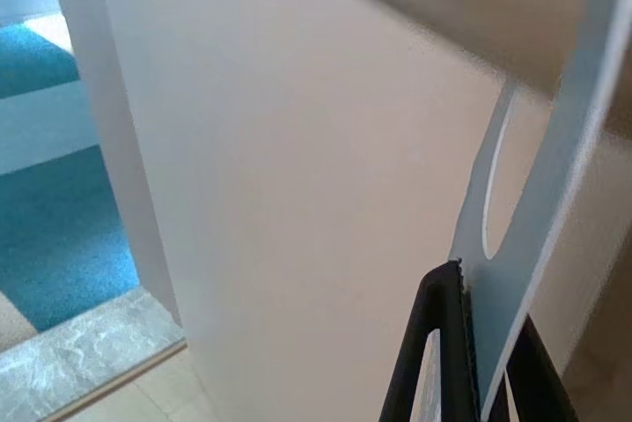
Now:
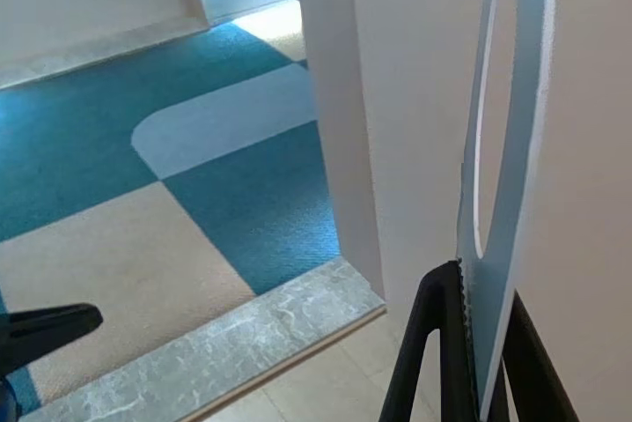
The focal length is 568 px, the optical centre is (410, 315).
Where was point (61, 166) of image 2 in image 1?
out of view
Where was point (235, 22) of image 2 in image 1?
[27, 24]
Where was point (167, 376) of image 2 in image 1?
out of view
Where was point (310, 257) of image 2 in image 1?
[105, 288]
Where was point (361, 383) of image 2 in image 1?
out of view
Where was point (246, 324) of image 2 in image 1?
[23, 366]
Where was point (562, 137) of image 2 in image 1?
[269, 185]
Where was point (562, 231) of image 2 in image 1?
[285, 275]
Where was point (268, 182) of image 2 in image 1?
[59, 205]
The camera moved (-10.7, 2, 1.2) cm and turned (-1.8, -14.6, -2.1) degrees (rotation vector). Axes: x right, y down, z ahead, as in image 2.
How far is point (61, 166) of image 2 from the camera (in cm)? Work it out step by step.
In image 1: out of view, so can't triangulate
Depth ≈ 195.5 cm
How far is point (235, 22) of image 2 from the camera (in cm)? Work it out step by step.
In image 1: (27, 24)
Lens distortion: too large to triangulate
Depth ≈ 280.2 cm
